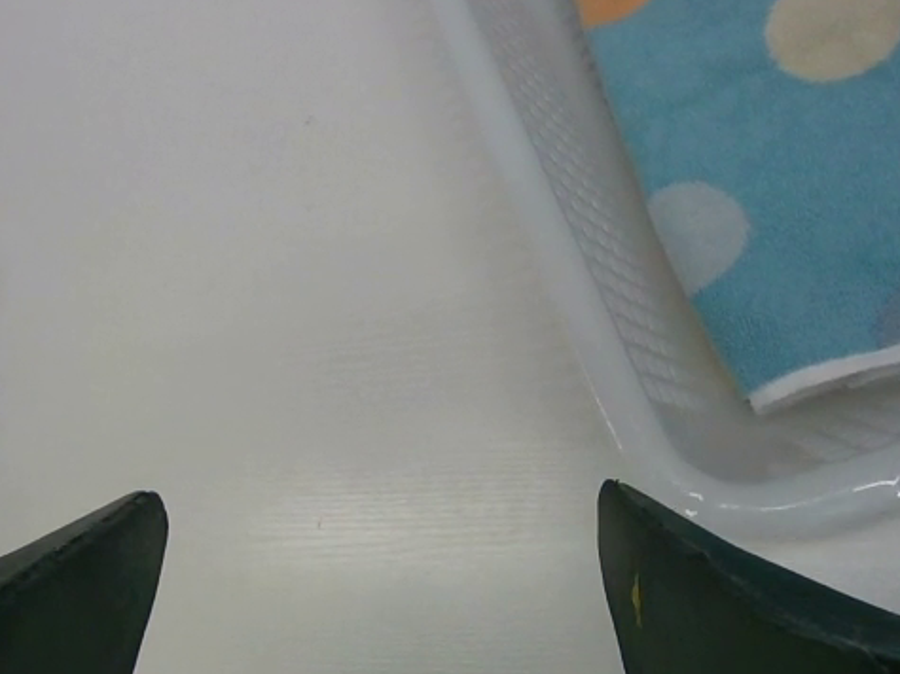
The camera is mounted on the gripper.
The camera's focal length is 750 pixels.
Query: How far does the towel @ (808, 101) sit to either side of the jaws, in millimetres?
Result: 149 mm to the right
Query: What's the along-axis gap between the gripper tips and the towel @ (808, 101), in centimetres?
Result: about 17.1 cm
